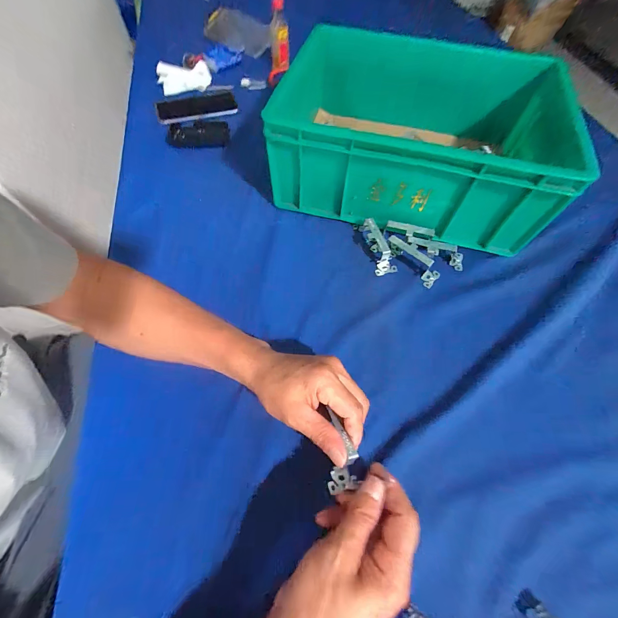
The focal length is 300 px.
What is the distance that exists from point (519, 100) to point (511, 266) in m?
0.327

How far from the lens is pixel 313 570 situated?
0.693 ft

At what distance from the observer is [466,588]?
26.1 cm

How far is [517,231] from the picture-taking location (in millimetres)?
417

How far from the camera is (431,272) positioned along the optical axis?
1.417 ft

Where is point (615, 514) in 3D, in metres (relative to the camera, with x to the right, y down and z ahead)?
(0.307, 0.206, 0.297)

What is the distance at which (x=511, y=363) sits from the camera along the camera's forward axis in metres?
0.367

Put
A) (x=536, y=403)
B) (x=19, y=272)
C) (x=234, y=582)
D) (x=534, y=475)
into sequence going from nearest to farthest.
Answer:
(x=19, y=272) < (x=234, y=582) < (x=534, y=475) < (x=536, y=403)

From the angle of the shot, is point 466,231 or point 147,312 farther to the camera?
point 466,231

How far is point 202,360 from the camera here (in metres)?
0.322

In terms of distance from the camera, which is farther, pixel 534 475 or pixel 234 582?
pixel 534 475

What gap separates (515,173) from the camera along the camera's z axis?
347mm

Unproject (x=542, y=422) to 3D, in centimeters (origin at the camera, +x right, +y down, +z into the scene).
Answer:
(26.9, 13.1, 34.1)

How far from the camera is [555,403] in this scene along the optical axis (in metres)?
0.352

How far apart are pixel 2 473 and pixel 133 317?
6.10 inches

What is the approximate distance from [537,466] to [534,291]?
0.777 feet

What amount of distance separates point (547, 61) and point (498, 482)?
62.4cm

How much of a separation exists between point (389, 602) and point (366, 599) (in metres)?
0.016

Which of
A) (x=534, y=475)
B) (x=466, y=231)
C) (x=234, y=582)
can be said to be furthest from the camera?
(x=466, y=231)

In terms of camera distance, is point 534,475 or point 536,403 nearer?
point 534,475

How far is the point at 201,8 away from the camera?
0.857 metres

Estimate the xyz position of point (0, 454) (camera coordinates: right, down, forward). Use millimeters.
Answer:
(-226, 107, 216)

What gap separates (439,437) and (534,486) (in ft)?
0.341
